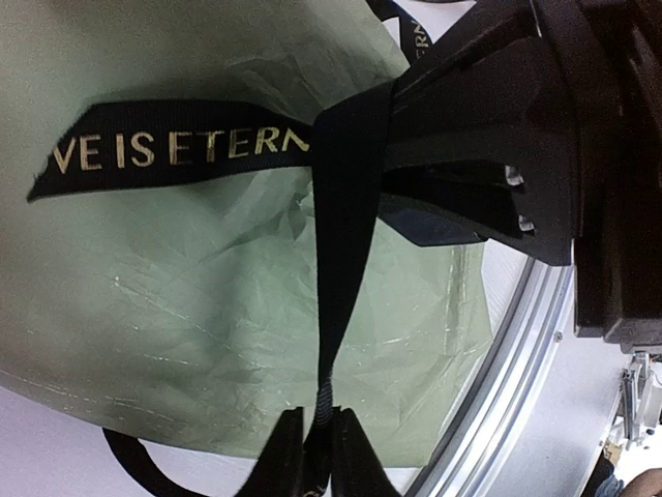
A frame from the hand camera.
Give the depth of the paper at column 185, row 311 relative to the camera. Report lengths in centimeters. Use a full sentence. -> The depth of the paper at column 185, row 311 is 10.9cm.
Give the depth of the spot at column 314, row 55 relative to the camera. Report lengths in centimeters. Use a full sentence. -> The depth of the spot at column 314, row 55 is 12.0cm.
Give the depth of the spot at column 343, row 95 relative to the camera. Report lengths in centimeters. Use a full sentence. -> The depth of the spot at column 343, row 95 is 13.1cm.
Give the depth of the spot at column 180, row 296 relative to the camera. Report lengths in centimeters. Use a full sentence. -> The depth of the spot at column 180, row 296 is 10.8cm.
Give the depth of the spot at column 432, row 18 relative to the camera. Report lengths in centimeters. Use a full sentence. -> The depth of the spot at column 432, row 18 is 23.3cm.
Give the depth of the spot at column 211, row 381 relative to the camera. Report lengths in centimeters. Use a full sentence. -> The depth of the spot at column 211, row 381 is 11.7cm.
